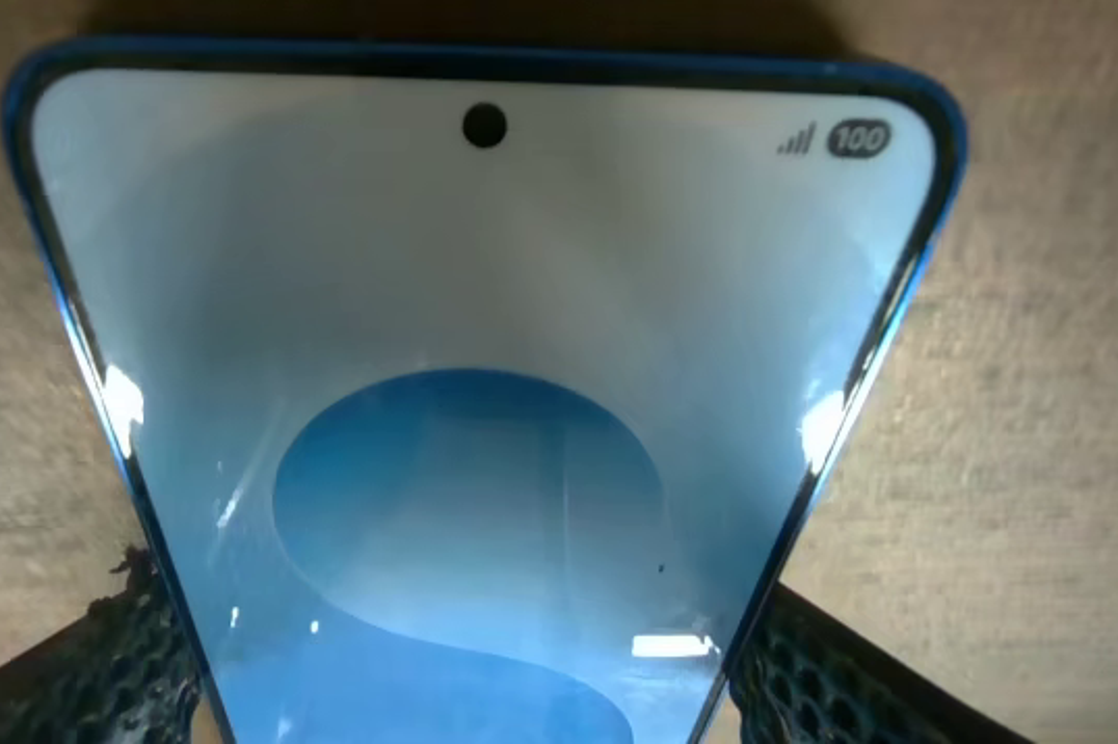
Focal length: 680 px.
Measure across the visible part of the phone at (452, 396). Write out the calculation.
True size ≈ 8.0 cm
Endpoints: (90, 386), (856, 409)
Size in pixels = √((856 - 90)² + (409 - 386)²) = 766 px
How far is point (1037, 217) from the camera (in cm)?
7.0
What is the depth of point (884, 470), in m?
0.090
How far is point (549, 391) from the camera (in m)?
0.068
